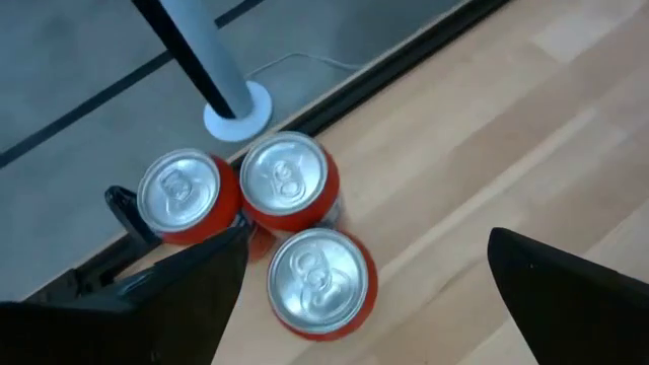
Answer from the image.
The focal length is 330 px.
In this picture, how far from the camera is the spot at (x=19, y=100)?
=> approximately 1.58 m
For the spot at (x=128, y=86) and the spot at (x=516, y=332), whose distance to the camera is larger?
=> the spot at (x=128, y=86)
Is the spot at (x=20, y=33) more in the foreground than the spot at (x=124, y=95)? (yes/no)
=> no
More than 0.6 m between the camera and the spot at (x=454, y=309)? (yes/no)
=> no
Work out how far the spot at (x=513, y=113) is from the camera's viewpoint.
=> approximately 0.33 m
